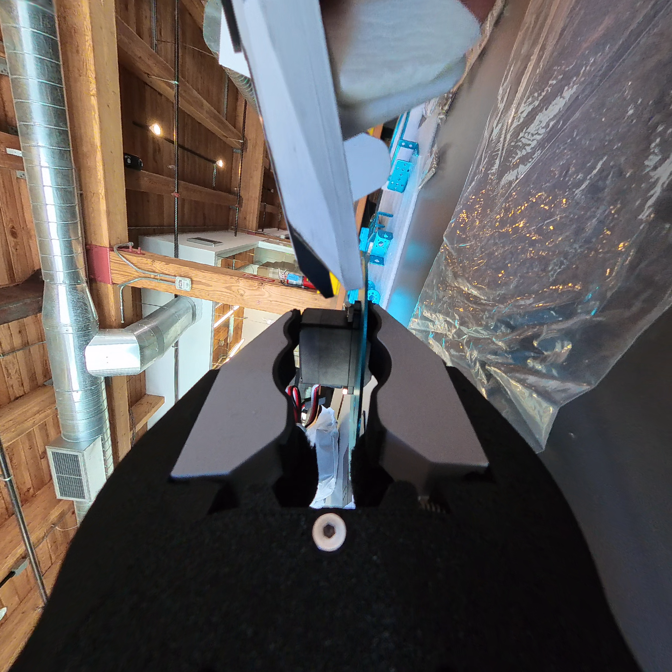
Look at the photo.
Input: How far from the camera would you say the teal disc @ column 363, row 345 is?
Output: 11 centimeters
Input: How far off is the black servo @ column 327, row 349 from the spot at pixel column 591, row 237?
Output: 12 centimeters
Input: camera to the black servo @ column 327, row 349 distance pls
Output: 15 centimeters
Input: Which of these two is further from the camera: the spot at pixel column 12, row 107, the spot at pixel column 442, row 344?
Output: the spot at pixel column 12, row 107
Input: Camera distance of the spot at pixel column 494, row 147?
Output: 19 centimeters
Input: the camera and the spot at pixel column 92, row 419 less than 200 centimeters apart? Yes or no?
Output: no
